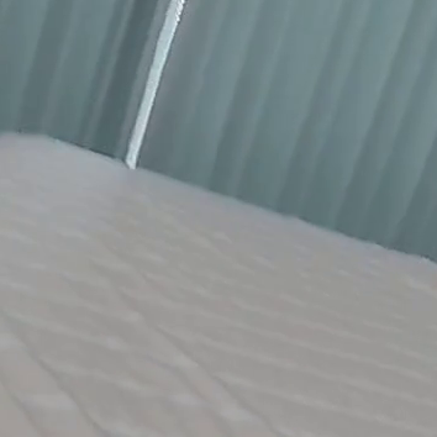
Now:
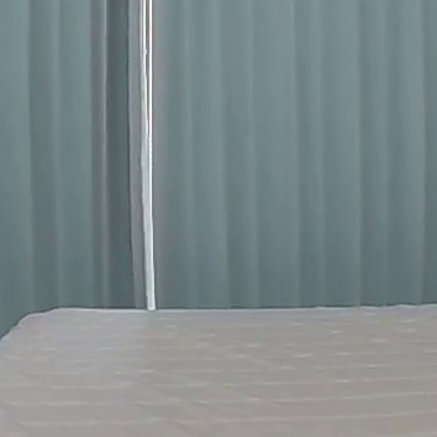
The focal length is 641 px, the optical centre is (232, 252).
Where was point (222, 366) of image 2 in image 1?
[183, 245]
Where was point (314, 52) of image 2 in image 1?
out of view
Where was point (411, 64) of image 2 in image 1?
out of view
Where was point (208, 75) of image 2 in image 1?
out of view
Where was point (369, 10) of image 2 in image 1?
out of view
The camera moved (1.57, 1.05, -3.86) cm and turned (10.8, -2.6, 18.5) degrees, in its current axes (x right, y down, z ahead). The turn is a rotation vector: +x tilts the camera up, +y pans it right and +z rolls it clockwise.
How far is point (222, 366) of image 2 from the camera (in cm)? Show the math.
Match in image 1: (183, 245)
Lens distortion: small
Corrected for the turn = (183, 245) rotated by (-10.8, 2.6, -18.5) degrees = (231, 376)
Shift in y = 376 - 366 = 10 px
Pixels from centre = 376 - 252 = 124 px
Depth = (focal length * move down - pixels from centre * move ahead) / shift = (641 * 1.05 - 124 * (-3.86)) / 10 = (673.05 - (-478.64)) / 10 = 1151.69 / 10 = 115.2 cm
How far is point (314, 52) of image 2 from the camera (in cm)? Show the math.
Match in image 1: out of view, so can't triangulate
Depth by eye: about 185.1 cm
